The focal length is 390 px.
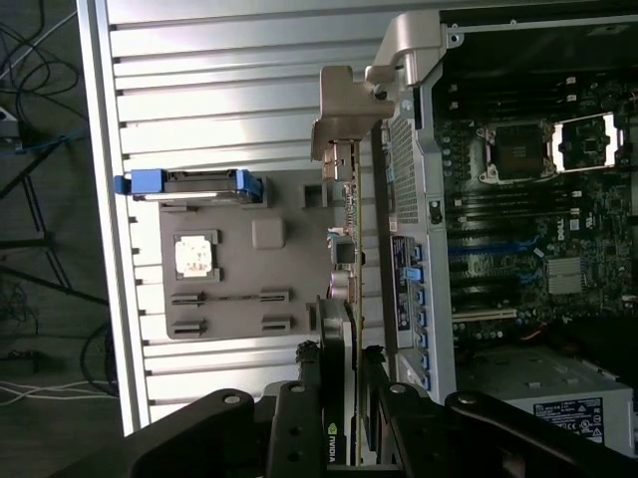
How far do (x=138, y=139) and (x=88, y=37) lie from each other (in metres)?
0.139

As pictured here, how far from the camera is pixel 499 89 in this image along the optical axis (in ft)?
1.552

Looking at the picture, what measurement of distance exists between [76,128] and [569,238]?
57.01 inches

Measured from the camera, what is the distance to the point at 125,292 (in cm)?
50.6

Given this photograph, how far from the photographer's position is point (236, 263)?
1.627 ft

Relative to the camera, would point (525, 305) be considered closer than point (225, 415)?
No

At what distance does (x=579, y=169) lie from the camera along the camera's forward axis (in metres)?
0.476

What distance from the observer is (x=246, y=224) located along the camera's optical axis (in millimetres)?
495

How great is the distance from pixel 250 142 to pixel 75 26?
1.242 meters

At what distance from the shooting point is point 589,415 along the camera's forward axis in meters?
0.353

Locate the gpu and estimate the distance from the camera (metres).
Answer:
[345,299], 0.160 metres

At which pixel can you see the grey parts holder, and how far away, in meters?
(258, 288), 0.498 meters

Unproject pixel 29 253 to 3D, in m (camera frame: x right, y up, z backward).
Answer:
(-0.978, -0.032, -1.316)

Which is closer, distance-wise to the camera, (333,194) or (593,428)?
(593,428)

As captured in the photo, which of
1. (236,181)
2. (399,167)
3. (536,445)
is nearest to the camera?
(536,445)

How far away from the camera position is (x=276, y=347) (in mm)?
508

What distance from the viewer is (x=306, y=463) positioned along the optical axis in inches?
2.87

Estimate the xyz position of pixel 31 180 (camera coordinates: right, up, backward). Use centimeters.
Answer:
(-94.9, 21.0, -128.6)
